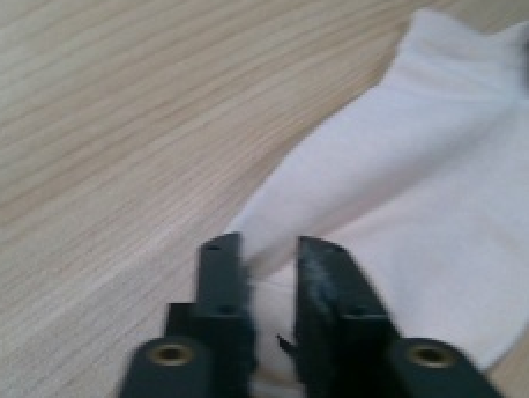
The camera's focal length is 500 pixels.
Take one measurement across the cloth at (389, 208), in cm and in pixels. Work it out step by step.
True size ≈ 7.3 cm
Edge pixels: (307, 136), (523, 325)
Size in pixels = √((523 - 307)² + (325 - 136)²) = 287 px
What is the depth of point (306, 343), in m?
0.089
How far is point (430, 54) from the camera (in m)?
0.176
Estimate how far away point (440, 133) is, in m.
0.145
